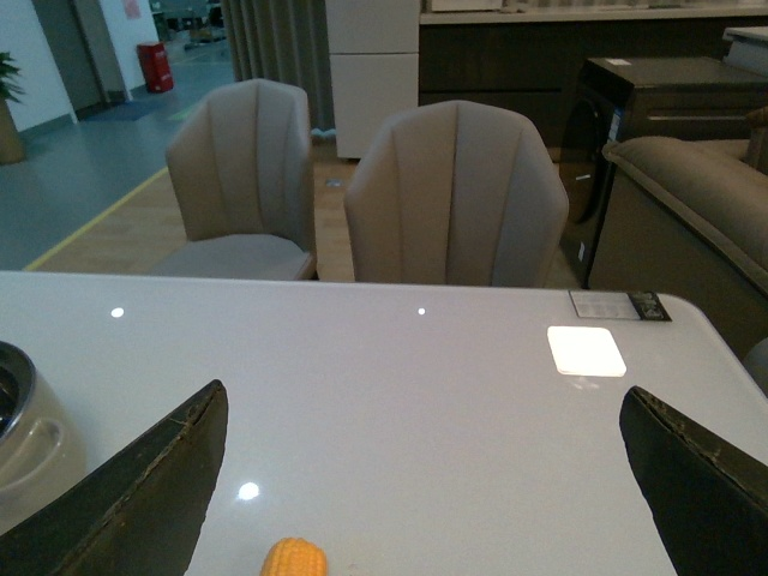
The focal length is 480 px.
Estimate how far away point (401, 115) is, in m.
0.99
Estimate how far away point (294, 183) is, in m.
1.19
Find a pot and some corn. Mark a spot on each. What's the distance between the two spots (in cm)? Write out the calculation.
Pot: at (41, 443), depth ≈ 38.8 cm
Corn: at (294, 557), depth ≈ 36.0 cm
Offset across the image ≈ 22.7 cm
Depth offset = 38.8 - 36.0 = 2.8 cm
Total distance = √(offset across the image² + depth offset²) = √(22.7² + 2.8²) = 22.9 cm
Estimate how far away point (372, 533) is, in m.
0.44
